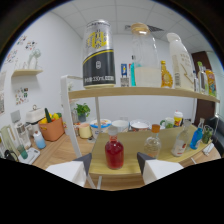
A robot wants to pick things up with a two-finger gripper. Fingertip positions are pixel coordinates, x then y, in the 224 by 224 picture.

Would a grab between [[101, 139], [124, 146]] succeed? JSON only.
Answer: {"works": true}

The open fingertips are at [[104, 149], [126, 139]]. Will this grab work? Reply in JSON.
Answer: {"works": true}

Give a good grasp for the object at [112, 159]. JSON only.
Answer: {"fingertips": [[103, 145], [124, 140]]}

